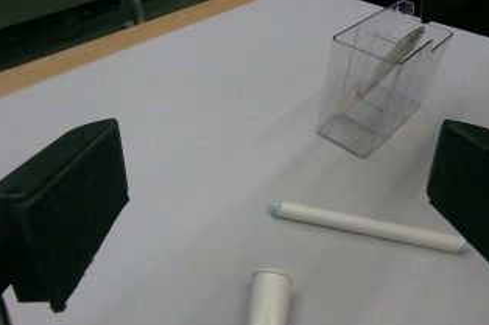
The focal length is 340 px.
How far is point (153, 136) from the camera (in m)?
0.343
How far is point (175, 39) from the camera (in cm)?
49.4
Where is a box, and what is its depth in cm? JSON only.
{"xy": [382, 80], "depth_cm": 26.7}
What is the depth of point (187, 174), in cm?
30.6
